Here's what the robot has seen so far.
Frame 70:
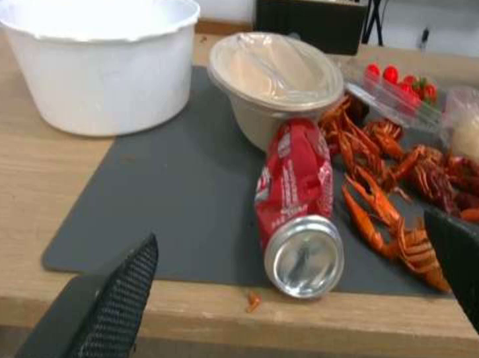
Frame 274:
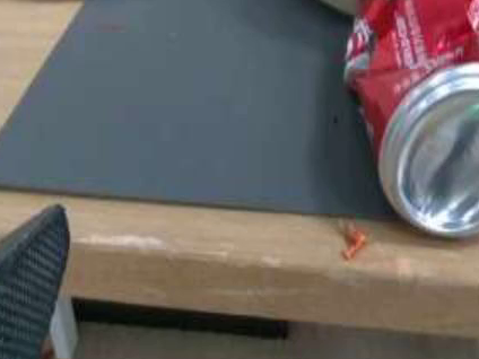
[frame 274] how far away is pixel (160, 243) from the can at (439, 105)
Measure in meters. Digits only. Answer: 0.108
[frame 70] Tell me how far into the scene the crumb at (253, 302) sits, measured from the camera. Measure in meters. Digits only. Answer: 0.224
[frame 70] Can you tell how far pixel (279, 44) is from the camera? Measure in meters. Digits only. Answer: 0.433
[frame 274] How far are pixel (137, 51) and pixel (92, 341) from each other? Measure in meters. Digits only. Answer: 0.887
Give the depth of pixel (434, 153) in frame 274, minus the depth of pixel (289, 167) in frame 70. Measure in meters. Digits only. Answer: -0.077
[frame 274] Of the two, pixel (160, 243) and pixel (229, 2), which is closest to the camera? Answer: pixel (160, 243)
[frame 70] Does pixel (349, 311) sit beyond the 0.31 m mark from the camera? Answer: No
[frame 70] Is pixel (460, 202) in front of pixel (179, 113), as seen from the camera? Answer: Yes
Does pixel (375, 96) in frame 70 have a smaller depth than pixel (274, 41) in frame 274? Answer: No
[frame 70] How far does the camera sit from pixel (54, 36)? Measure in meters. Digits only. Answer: 0.317
